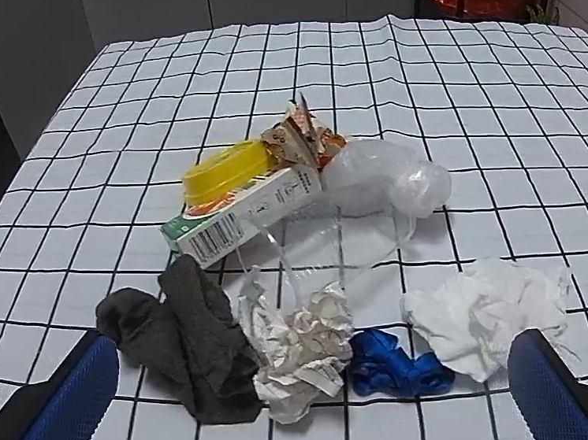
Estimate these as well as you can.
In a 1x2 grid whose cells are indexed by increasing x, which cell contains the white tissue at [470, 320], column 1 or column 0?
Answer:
Column 1.
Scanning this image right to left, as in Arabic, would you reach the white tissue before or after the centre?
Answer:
Before.
